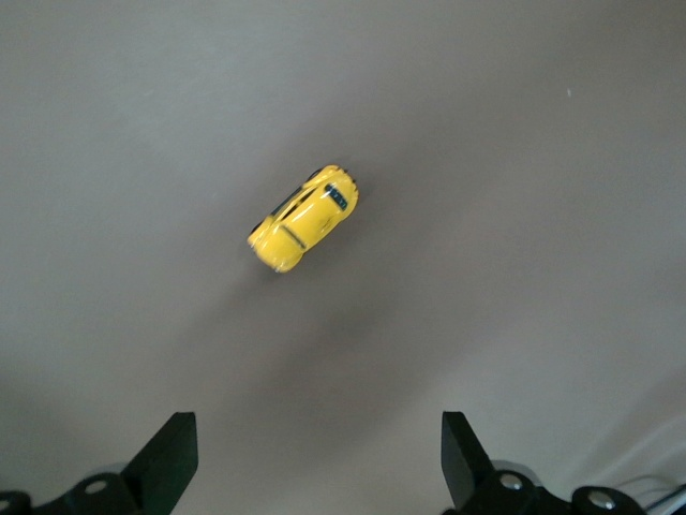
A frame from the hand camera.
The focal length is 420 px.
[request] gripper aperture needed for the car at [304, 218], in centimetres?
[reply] Best guess: 5 cm.
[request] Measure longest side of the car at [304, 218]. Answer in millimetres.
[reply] Maybe 104 mm.
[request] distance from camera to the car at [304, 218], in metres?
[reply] About 0.34 m from the camera.
